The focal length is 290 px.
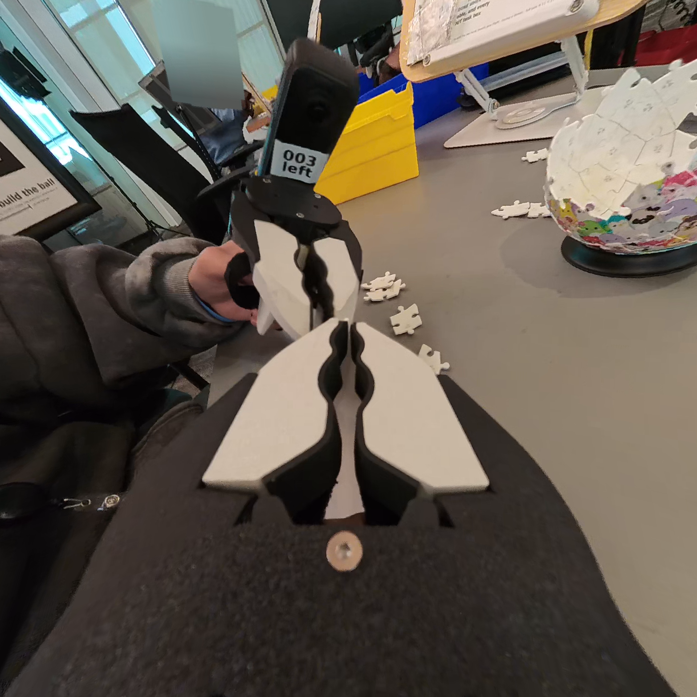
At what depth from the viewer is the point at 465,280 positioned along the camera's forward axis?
0.929 ft

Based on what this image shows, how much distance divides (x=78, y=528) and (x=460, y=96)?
957mm

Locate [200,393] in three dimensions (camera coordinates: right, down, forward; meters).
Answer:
(-0.190, 0.058, 0.376)

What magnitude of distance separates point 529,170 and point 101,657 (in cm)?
51.2

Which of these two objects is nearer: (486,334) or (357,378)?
(357,378)

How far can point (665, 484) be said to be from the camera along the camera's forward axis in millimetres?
138

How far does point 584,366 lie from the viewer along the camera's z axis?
18.8 centimetres

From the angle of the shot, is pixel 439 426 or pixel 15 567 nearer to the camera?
pixel 439 426

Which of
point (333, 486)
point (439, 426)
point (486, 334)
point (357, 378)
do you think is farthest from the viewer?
point (486, 334)

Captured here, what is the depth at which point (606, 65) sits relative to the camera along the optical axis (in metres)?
0.904

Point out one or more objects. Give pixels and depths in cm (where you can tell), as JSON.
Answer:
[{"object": "stand", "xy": [490, 34], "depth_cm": 37.2}, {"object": "yellow bin", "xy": [373, 151], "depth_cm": 47.5}, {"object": "half-built colourful puzzle ball", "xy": [626, 188]}, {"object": "grey table", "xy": [528, 358], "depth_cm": 20.5}]

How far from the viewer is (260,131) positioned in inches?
67.85

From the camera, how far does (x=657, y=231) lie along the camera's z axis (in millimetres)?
179

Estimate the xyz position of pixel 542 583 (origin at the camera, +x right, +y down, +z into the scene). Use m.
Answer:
(0.030, 0.037, 0.046)

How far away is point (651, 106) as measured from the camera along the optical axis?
8.74 inches

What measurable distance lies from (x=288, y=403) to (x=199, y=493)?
0.030 meters

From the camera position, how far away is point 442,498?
0.062 m

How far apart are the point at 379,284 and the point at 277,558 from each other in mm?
299
